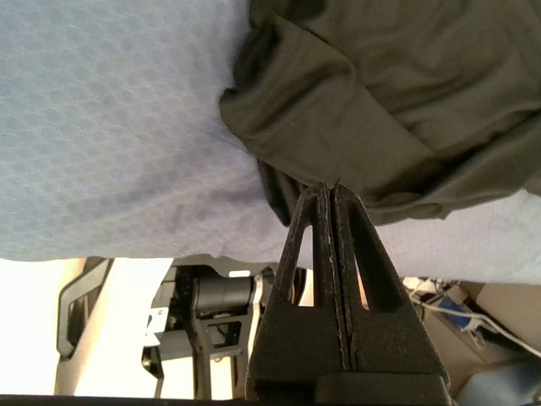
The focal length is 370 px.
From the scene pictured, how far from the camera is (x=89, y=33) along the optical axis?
0.157m

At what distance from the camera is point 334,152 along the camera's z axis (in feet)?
0.707

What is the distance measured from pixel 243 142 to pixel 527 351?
1.429 metres

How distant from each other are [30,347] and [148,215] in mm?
597

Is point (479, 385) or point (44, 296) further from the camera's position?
point (479, 385)

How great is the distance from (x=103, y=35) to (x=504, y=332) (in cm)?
147.2

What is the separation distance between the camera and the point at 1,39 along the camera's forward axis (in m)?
0.150

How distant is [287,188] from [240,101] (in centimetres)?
6.3

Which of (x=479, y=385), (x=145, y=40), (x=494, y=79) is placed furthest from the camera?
(x=479, y=385)

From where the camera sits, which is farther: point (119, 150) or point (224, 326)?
point (224, 326)

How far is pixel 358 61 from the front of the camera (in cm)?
20.4

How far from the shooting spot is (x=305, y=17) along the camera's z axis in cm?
17.4

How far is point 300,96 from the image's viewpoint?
0.606ft

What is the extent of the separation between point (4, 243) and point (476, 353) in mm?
1441

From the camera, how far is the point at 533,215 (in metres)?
0.389

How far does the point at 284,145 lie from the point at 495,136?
180 millimetres

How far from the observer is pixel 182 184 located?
20.5cm

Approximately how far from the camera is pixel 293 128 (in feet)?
0.647

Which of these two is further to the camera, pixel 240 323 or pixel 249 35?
pixel 240 323

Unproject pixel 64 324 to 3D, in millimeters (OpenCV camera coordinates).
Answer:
(-356, 211, 653)

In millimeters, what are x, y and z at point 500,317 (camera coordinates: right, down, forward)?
(828, 412, 1255)

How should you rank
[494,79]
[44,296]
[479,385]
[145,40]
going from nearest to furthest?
1. [145,40]
2. [494,79]
3. [44,296]
4. [479,385]

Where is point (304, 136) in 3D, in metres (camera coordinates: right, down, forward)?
(0.019, -0.037, 0.202)
